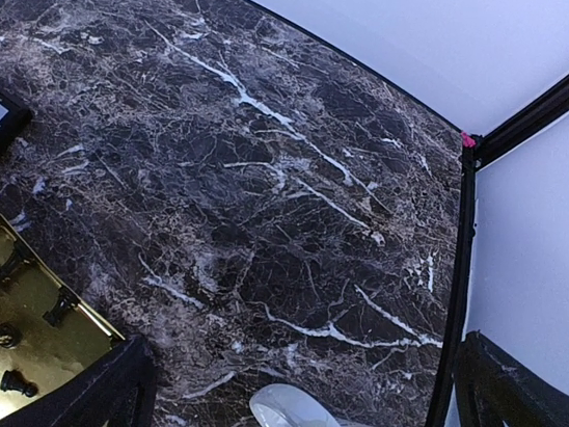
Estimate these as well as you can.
Is it an upward or downward move in the gripper's image to point at the shiny gold tray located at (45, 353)? Answer in JSON. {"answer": "down"}
what's the side-to-side gap from the fingers to the shiny gold tray
(in centimetres) Answer in JSON. Count right as positive. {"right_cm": -17.7}
depth of the shiny gold tray
(in centimetres) Answer in JSON. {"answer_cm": 17.7}
